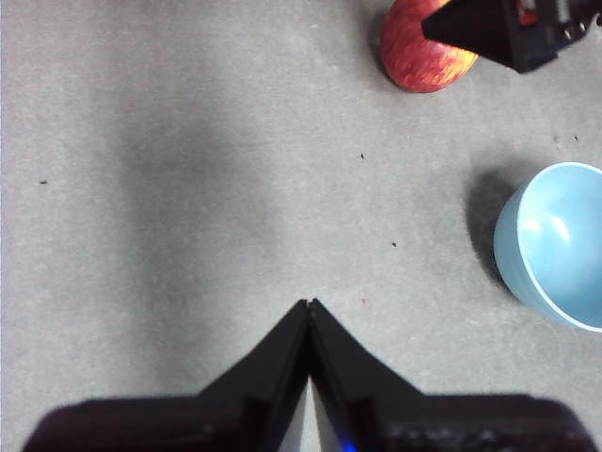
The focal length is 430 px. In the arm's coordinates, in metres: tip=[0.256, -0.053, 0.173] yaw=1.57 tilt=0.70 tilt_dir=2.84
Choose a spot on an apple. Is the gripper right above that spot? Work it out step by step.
Apple: at (423, 65)
Spot straight below the gripper: (249, 347)
Offset right in the picture ≈ 0.115 m
Offset up in the picture ≈ 0.197 m
Picture right, in the arm's axes = (cos(yaw), sin(yaw)) = (cos(1.57), sin(1.57)) = (0.001, 1.000)
Picture up, in the arm's axes = (-sin(yaw), cos(yaw)) = (-1.000, 0.001)
Move = offset right × picture right + offset up × picture up = 0.115 × (0.001, 1.000) + 0.197 × (-1.000, 0.001) = (-0.197, 0.115) m
New position = tip + move = (0.256, -0.053) + (-0.197, 0.115) = (0.059, 0.062) m
Length of the move = √((-0.197)² + 0.115²) = 0.228 m
Lined up (within 0.02 m)? 0.228 ≥ 0.02, so no
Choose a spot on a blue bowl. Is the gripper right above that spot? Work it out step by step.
Blue bowl: at (548, 228)
Spot straight below the gripper: (249, 347)
Offset right in the picture ≈ 0.246 m
Offset up in the picture ≈ 0.096 m
Picture right, in the arm's axes = (cos(yaw), sin(yaw)) = (cos(1.57), sin(1.57)) = (0.001, 1.000)
Picture up, in the arm's axes = (-sin(yaw), cos(yaw)) = (-1.000, 0.001)
Move = offset right × picture right + offset up × picture up = 0.246 × (0.001, 1.000) + 0.096 × (-1.000, 0.001) = (-0.096, 0.246) m
New position = tip + move = (0.256, -0.053) + (-0.096, 0.246) = (0.160, 0.193) m
Length of the move = √((-0.096)² + 0.246²) = 0.264 m
Lined up (within 0.02 m)? 0.264 ≥ 0.02, so no
